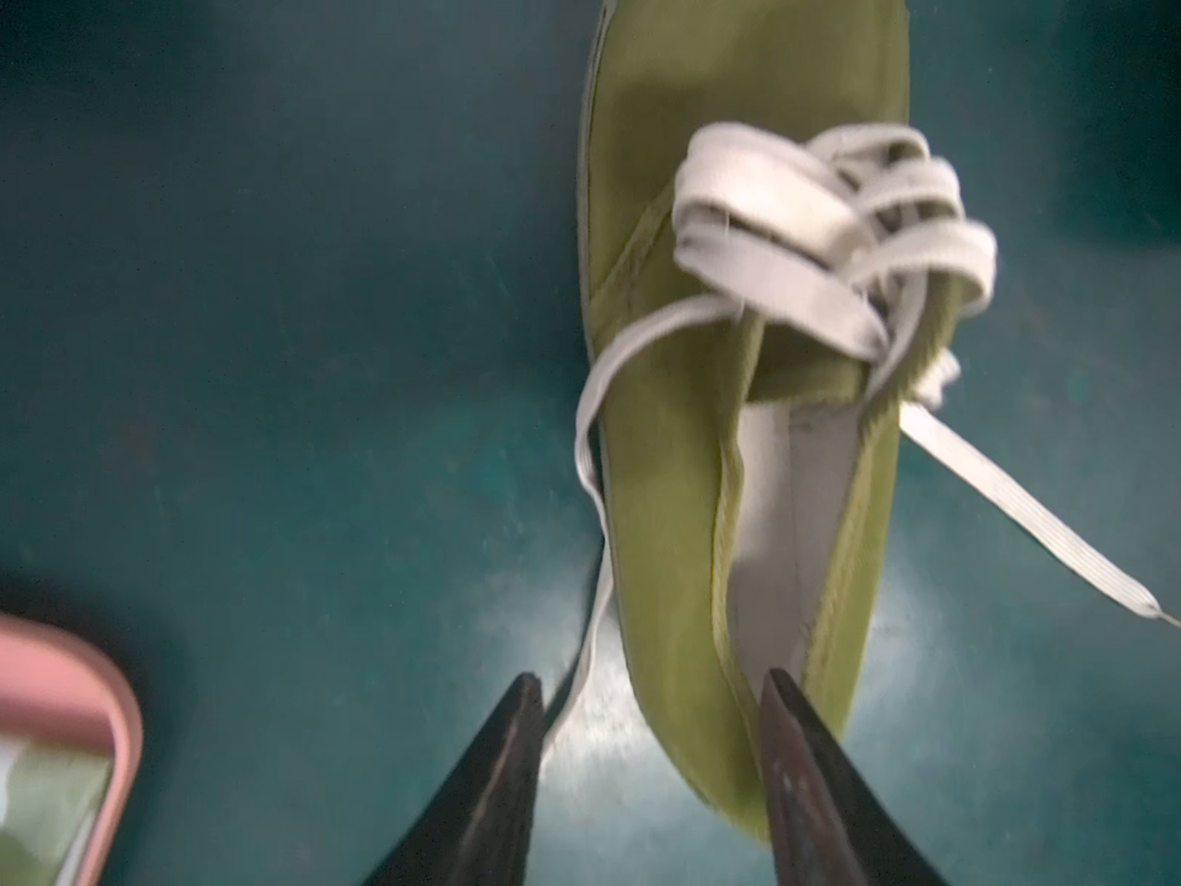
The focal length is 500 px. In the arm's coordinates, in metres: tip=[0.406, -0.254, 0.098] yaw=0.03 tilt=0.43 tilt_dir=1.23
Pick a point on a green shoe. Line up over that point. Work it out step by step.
Green shoe: pixel (708, 441)
Where the gripper would land: (624, 615)
Gap right in the image ≈ 0.019 m
Gap up in the image ≈ 0.045 m
Image right, in the arm's axes = (cos(yaw), sin(yaw)) = (cos(0.03), sin(0.03)) = (1.000, 0.030)
Image up, in the arm's axes = (-sin(yaw), cos(yaw)) = (-0.030, 1.000)
Move = gap right × image right + gap up × image up = 0.019 × (1.000, 0.030) + 0.045 × (-0.030, 1.000) = (0.018, 0.046) m
Goal = tip + move = (0.406, -0.254) + (0.018, 0.046) = (0.424, -0.208) m
Length of the move = √(0.018² + 0.046²) = 0.049 m
Lined up already (within 0.02 m)? 0.049 ≥ 0.02, so no
